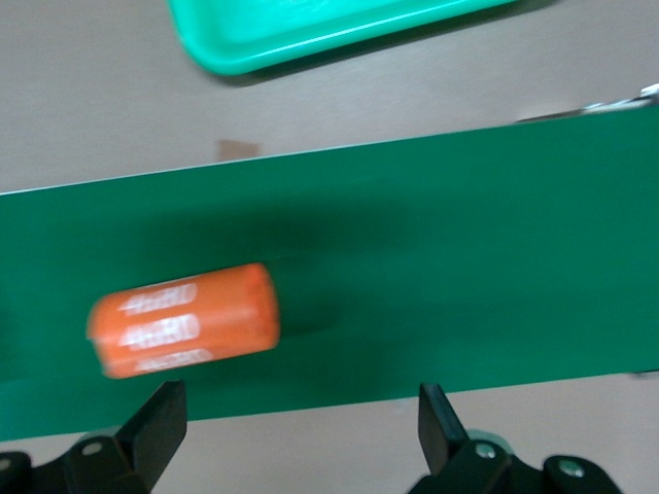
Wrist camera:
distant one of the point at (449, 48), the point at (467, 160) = The point at (449, 48)
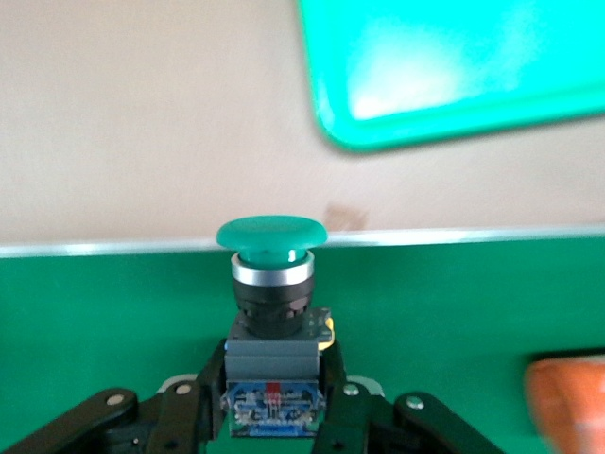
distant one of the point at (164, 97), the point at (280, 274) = The point at (164, 97)
